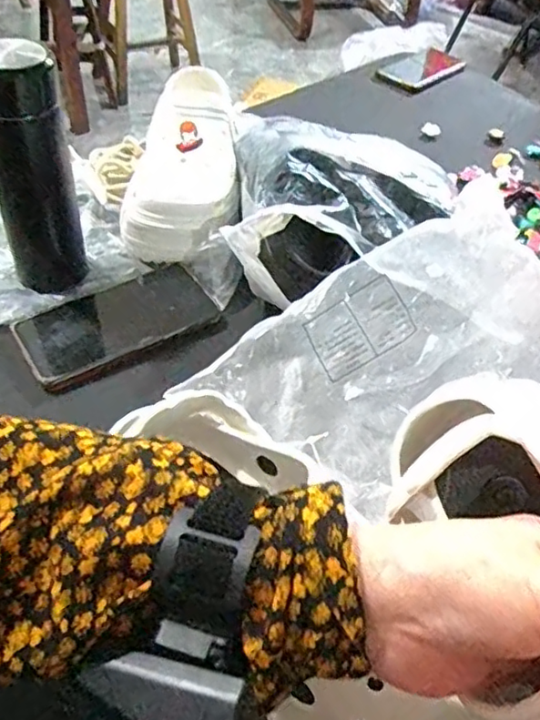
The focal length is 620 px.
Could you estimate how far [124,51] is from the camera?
98.26 inches

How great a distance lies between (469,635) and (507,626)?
1.3cm

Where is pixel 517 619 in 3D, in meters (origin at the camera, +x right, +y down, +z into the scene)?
(0.082, 0.086, 0.205)

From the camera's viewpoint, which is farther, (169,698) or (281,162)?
(281,162)

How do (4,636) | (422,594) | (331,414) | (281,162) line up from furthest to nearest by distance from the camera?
(281,162)
(331,414)
(4,636)
(422,594)

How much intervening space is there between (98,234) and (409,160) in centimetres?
32.2

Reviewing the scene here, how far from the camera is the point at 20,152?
19.40 inches

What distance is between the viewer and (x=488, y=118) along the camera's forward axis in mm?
873

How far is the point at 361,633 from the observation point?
215mm

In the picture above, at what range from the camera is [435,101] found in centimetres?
90.4

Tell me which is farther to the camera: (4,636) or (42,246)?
(42,246)

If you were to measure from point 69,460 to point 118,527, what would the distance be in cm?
4.0

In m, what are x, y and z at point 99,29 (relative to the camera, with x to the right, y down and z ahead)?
(-0.647, -1.255, 2.380)

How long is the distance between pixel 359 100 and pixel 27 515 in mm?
801

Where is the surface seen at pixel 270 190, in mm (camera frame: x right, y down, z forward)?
(0, -148, 545)

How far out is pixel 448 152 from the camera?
837 mm

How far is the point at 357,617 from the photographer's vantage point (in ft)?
0.699

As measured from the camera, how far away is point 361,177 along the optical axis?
1.853ft

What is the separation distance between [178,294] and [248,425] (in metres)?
0.228

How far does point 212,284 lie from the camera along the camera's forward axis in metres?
0.579

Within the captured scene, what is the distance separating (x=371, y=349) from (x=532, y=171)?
45.6 centimetres

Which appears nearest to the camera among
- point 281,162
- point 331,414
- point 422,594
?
point 422,594

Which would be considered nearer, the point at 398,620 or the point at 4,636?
the point at 398,620
